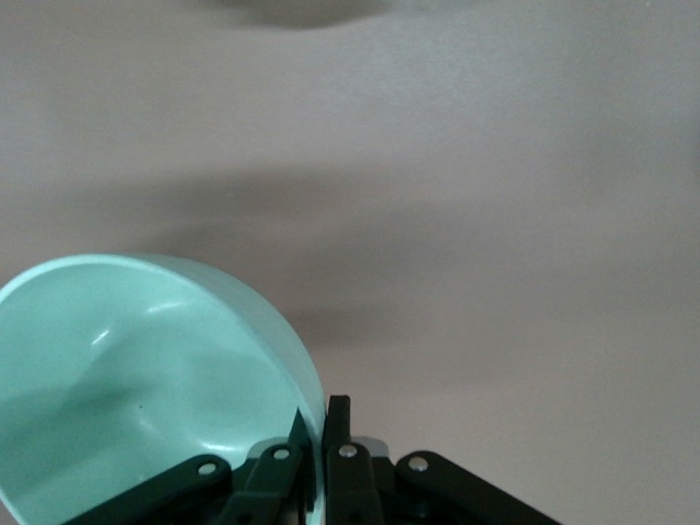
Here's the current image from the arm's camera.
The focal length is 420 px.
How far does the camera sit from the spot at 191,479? around 10.4cm
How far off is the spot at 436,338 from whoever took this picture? around 28.0cm
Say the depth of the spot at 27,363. around 15.4cm
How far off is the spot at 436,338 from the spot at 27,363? around 21.6cm
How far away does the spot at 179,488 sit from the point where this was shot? around 10.1cm
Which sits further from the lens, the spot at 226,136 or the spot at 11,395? the spot at 226,136
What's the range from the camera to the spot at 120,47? around 22.4cm
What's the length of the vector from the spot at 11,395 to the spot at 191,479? around 9.4cm
